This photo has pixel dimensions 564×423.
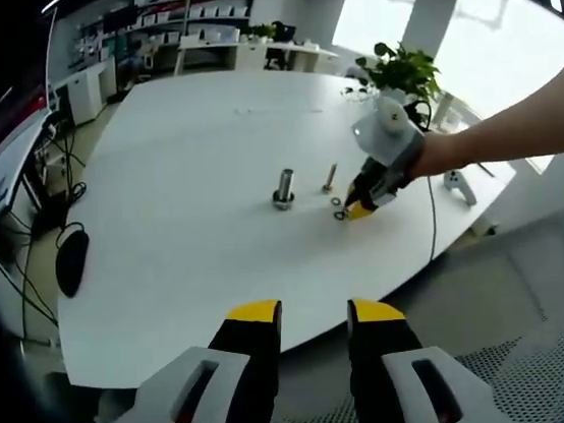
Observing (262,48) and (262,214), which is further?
(262,48)

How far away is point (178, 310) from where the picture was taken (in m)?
0.226

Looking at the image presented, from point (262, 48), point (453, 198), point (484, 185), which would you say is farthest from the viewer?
point (262, 48)

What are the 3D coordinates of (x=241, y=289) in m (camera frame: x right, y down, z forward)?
(-0.053, 0.098, 0.259)

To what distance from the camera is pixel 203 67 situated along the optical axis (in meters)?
3.649

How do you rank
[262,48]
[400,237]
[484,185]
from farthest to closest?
[262,48], [484,185], [400,237]

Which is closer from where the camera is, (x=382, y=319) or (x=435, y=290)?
(x=382, y=319)

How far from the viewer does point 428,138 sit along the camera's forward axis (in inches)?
8.97

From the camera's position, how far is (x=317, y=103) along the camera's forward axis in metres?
0.723

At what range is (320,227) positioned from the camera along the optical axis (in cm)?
34.0

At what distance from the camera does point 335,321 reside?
24.0 centimetres

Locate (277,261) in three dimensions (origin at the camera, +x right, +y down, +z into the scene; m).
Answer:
(-0.007, 0.069, 0.291)

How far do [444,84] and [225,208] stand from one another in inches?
110.98

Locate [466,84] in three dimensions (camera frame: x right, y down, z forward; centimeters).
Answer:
(203.2, -146.1, 144.0)

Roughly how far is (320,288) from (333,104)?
0.718 metres

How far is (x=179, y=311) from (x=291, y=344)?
0.141 metres

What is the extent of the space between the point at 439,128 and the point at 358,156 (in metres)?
0.821

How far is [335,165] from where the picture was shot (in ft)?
1.197

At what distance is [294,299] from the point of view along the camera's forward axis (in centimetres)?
25.8

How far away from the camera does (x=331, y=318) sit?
0.243 metres

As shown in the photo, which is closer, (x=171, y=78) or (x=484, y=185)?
(x=484, y=185)

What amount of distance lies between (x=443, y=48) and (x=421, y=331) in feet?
9.645

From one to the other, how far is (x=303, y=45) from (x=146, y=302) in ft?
12.864
